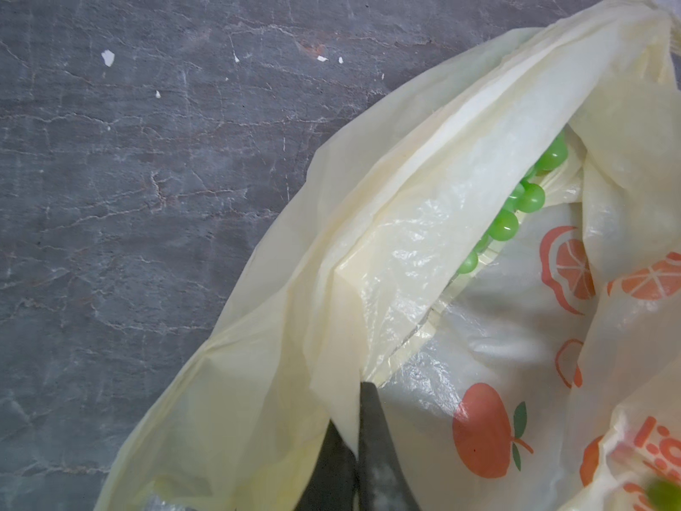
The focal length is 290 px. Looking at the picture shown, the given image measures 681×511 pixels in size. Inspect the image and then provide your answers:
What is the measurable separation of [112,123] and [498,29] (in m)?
0.32

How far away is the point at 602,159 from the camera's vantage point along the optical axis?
19.2 centimetres

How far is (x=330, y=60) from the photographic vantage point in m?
0.21

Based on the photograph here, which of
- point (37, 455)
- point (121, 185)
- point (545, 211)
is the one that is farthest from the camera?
point (545, 211)

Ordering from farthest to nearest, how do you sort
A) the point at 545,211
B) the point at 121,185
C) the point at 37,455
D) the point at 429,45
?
the point at 429,45 → the point at 545,211 → the point at 121,185 → the point at 37,455

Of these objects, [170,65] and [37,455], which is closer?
[37,455]

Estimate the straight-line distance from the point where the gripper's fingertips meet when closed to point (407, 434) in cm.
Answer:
7.6

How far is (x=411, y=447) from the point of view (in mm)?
152

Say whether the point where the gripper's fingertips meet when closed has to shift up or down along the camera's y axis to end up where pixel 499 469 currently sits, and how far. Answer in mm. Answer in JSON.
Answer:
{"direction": "down", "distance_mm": 63}

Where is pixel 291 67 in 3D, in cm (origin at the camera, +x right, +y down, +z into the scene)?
(-3.4, -12.4, 19.9)

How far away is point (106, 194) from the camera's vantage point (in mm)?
160

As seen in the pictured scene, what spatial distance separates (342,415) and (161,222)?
0.14m

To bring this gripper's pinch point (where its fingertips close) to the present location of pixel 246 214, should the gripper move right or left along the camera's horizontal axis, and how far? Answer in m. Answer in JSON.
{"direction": "left", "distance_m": 0.060}

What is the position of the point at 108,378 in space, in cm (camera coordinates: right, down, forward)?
(-10.8, 5.4, 14.4)

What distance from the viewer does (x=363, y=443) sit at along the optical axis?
0.07 meters

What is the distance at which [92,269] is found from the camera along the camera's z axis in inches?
5.99

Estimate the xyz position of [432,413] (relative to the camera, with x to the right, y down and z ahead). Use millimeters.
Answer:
(51, 80, 157)

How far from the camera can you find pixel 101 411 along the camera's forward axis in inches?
5.57

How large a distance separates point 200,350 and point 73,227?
0.285 feet

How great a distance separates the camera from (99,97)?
17.0cm

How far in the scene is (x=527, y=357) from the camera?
0.586ft

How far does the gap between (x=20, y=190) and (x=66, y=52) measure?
3.20 inches

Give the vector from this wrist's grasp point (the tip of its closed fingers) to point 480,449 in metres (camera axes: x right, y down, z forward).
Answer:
(0.073, 0.053, 0.062)

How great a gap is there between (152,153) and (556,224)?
0.908 ft

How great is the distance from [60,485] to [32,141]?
0.15 metres

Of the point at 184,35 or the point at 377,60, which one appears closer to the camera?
the point at 184,35
